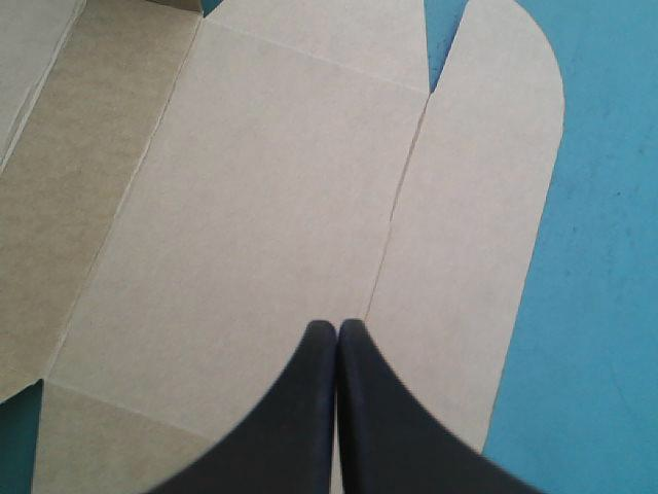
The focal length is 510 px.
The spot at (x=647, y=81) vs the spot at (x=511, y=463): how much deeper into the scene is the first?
approx. 7.1 centimeters
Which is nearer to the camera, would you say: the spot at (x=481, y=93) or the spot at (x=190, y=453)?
the spot at (x=190, y=453)
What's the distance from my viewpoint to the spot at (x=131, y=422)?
approx. 31.8 centimeters
